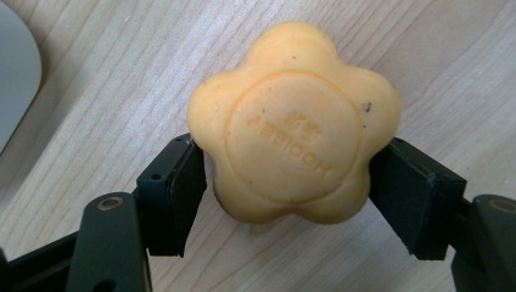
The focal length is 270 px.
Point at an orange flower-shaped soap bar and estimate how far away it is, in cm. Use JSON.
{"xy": [293, 122], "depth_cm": 6.4}
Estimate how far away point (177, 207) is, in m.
0.07
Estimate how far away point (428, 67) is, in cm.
9.9
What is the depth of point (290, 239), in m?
0.12
